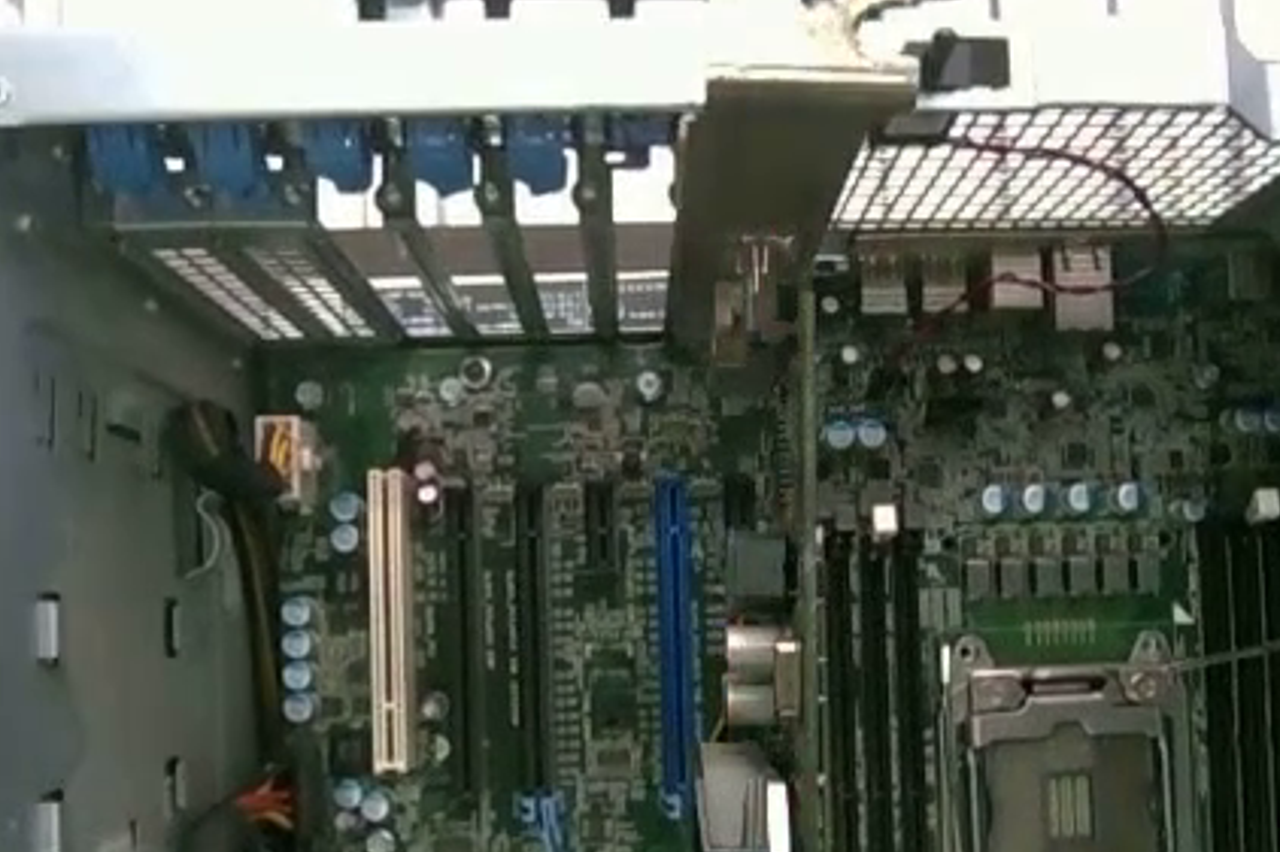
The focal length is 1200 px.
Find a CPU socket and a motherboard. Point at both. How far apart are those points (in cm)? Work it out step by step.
CPU socket: pixel (1066, 759), depth ≈ 35.9 cm
Motherboard: pixel (1057, 698), depth ≈ 35.8 cm
Offset across the image ≈ 1.9 cm
Depth offset = 35.9 - 35.8 = 0.1 cm
Distance = sqrt(offset across the image^2 + depth offset^2) = sqrt(1.9^2 + 0.1^2) = 1.9 cm
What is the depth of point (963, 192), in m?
0.30
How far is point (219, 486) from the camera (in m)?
0.29
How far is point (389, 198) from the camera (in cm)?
24.9
